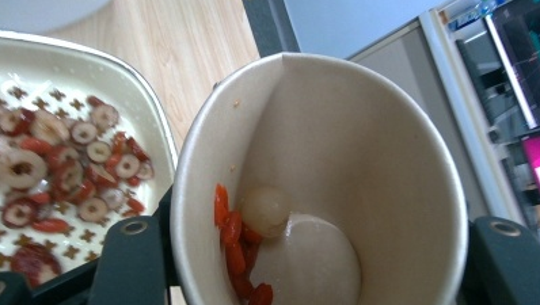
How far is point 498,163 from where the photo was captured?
4.064 feet

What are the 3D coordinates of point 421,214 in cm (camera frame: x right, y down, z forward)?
(4.3, 1.8, 8.2)

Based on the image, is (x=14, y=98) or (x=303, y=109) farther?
(x=14, y=98)

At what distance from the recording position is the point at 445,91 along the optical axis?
121.7 centimetres

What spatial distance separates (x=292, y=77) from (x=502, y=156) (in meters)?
1.64

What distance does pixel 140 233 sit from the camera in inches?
2.68

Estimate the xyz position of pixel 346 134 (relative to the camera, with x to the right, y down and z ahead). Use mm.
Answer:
(30, -7, 113)

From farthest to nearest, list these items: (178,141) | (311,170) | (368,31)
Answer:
(368,31) → (178,141) → (311,170)

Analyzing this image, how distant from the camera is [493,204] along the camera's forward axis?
1.14 m

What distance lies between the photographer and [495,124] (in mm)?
1423

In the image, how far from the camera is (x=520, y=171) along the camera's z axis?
1.46m

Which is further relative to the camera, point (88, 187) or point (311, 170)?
point (88, 187)

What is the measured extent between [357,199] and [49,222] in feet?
0.52

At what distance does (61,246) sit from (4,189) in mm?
40

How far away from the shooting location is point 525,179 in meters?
1.45

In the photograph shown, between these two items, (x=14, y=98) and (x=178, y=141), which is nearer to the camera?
(x=14, y=98)

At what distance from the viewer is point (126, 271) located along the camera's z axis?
5.6 centimetres

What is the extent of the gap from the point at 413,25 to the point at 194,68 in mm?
1212

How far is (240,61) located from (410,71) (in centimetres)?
109.5

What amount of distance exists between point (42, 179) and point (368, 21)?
4.904 feet

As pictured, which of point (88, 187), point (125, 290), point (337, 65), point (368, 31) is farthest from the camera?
point (368, 31)

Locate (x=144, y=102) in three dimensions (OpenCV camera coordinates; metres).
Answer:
(-0.084, -0.034, 0.199)

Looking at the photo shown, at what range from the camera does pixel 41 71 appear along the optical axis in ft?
0.57
